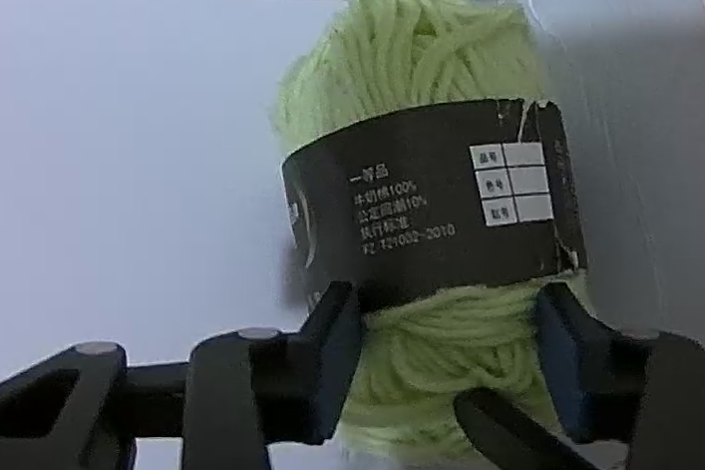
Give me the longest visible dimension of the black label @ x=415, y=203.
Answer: 0.059 m.
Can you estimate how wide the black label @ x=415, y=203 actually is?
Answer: 0.034 m.
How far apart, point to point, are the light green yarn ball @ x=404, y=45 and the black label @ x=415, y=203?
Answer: 0.033 m.
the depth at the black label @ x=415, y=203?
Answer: 0.140 m.
